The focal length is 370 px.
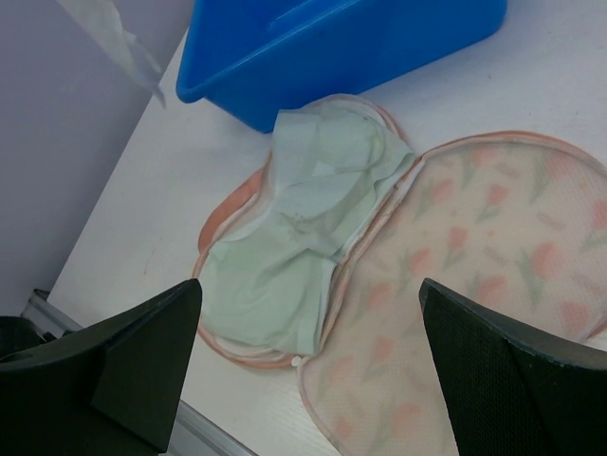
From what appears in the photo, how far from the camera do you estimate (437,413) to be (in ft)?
0.921

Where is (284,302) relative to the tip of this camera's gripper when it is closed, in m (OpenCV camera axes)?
(-0.025, 0.049, 0.214)

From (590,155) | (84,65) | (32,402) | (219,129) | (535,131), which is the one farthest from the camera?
(84,65)

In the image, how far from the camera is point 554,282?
274 millimetres

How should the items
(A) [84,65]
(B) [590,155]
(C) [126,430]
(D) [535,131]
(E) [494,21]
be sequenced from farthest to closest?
1. (A) [84,65]
2. (E) [494,21]
3. (D) [535,131]
4. (B) [590,155]
5. (C) [126,430]

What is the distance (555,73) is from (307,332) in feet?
1.073

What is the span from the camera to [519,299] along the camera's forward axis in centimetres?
28.2

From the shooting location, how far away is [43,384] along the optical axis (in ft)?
0.205

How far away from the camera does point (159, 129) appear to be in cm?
71.0

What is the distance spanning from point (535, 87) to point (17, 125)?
0.792 m

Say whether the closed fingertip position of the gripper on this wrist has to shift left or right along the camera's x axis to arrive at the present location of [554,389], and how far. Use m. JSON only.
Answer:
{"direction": "right", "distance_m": 0.045}

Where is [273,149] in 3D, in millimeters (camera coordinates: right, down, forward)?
(-45, -100, 444)

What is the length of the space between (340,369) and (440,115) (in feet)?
0.889

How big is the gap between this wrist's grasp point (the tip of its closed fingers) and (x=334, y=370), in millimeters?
212

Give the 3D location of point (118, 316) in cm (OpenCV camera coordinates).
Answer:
(-5.4, 2.3, 10.3)

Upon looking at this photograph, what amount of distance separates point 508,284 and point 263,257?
229 mm

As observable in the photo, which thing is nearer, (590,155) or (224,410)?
(590,155)

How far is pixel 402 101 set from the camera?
1.374ft

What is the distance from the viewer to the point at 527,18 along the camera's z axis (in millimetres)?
374

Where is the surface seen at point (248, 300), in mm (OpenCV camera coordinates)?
(-65, 69, 386)

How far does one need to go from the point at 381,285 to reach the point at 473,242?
8.8 cm

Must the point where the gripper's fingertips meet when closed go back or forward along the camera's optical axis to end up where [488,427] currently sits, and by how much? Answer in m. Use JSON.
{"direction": "back", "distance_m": 0.058}

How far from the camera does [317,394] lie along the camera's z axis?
0.335 meters

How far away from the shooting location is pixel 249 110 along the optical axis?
0.470 metres

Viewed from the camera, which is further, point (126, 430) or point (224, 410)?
point (224, 410)

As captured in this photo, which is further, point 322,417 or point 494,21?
point 494,21

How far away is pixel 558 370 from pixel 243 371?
1.205 ft
